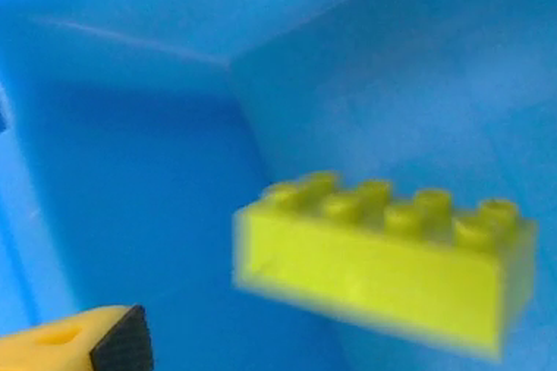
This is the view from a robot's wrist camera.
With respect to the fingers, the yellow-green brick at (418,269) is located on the right.
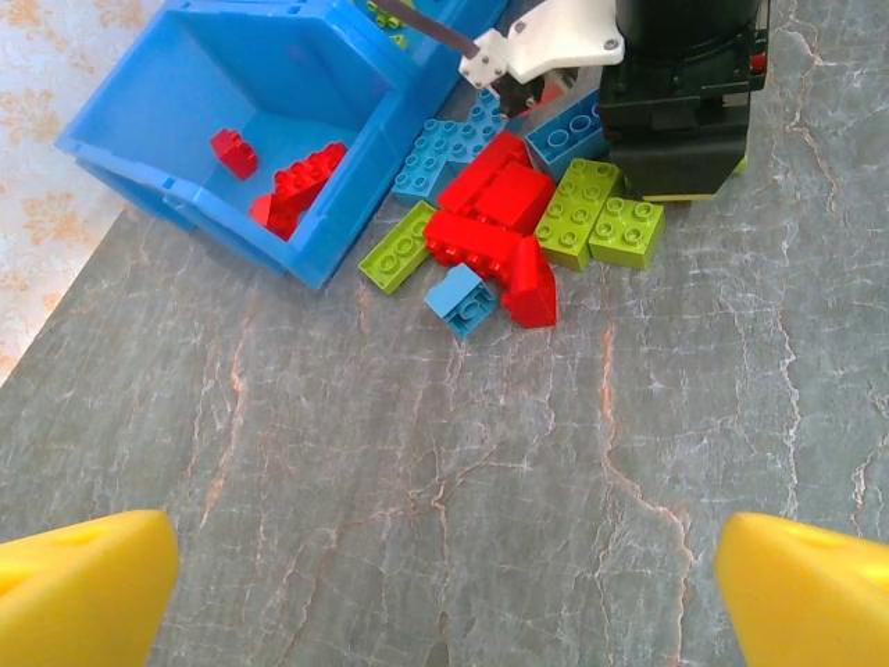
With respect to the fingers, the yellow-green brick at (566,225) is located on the right.
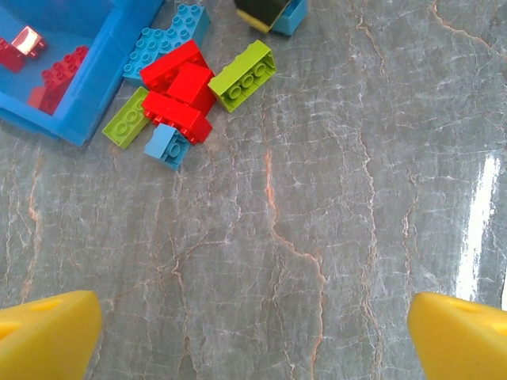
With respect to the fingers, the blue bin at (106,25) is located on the left.
